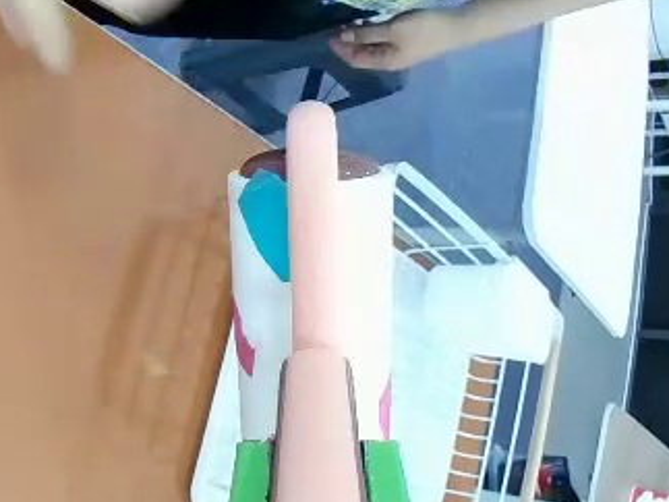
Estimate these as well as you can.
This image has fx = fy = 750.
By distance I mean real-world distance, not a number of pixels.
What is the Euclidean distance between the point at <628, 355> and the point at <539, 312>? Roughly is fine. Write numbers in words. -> one hundred sixty-five inches
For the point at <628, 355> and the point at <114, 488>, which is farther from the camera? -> the point at <628, 355>
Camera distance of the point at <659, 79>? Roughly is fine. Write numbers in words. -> one hundred forty-one inches
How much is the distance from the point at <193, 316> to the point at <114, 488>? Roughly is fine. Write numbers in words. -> six inches
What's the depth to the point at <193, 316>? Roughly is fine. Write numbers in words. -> twenty-four inches
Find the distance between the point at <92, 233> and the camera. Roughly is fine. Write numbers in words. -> twenty inches
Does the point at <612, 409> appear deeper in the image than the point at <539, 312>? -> yes
